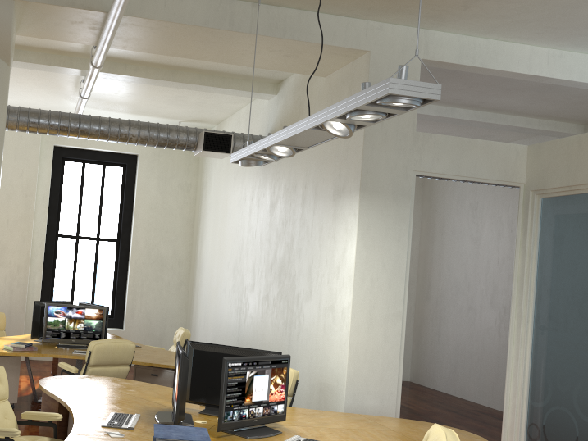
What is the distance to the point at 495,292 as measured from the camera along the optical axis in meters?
13.0

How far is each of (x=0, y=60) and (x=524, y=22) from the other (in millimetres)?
4902

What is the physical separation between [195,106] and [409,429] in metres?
6.87

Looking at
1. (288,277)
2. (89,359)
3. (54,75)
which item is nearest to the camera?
(89,359)

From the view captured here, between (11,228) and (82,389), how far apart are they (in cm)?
699

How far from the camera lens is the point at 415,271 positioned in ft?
50.3

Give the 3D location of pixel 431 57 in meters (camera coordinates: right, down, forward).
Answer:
(1.32, -1.60, 7.62)

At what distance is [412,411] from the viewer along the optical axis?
455 inches

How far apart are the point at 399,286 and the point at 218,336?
472 centimetres

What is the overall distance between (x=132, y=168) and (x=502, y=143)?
7618mm

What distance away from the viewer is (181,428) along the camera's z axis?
13.5 feet

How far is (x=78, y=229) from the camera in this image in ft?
43.3

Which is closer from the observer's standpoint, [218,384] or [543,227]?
[218,384]

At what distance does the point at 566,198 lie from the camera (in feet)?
24.6

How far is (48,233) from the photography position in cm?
1289

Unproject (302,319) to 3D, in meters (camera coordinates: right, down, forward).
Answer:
(0.08, 1.11, 8.29)

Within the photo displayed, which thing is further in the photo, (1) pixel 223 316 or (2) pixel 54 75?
(1) pixel 223 316

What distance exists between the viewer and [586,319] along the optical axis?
7.08 metres

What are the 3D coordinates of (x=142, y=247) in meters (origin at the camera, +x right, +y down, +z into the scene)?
(-2.81, 0.51, 13.33)

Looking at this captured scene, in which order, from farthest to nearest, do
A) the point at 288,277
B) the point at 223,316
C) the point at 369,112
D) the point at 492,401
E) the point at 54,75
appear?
1. the point at 492,401
2. the point at 223,316
3. the point at 54,75
4. the point at 288,277
5. the point at 369,112

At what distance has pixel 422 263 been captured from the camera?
15193 mm

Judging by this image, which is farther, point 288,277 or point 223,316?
point 223,316

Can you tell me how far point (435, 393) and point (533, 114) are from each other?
5.41 meters
